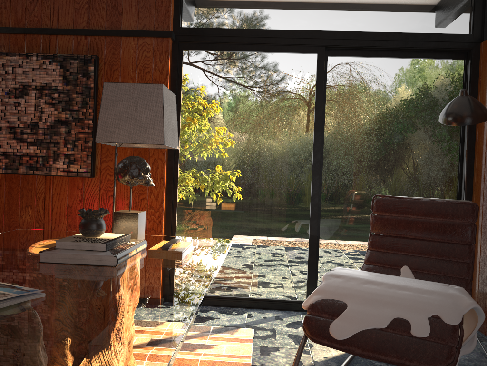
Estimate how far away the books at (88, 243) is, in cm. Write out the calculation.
Edges: (56, 240), (129, 240)
True span ≈ 29.1 cm
Apparent span = 129 − 56 = 73 px
Focal length ≈ 420 px
Depth = focal length × true span ÷ apparent span = 420 × 29.1 ÷ 73 = 167.4 cm
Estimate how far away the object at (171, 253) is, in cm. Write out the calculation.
Edges: (148, 249), (191, 250)
True span ≈ 17.7 cm
Apparent span = √((191 − 148)² + (250 − 249)²) = 43 px
Depth = focal length × true span ÷ apparent span = 420 × 17.7 ÷ 43 = 172.9 cm
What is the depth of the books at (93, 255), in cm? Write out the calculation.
Edges: (40, 259), (145, 248)
True span ≈ 41.8 cm
Apparent span = √((145 − 40)² + (259 − 248)²) = 106 px
Depth = focal length × true span ÷ apparent span = 420 × 41.8 ÷ 106 = 165.6 cm
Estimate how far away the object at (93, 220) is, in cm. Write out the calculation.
Edges: (78, 213), (109, 213)
True span ≈ 12.1 cm
Apparent span = 109 − 78 = 31 px
Depth = focal length × true span ÷ apparent span = 420 × 12.1 ÷ 31 = 163.9 cm
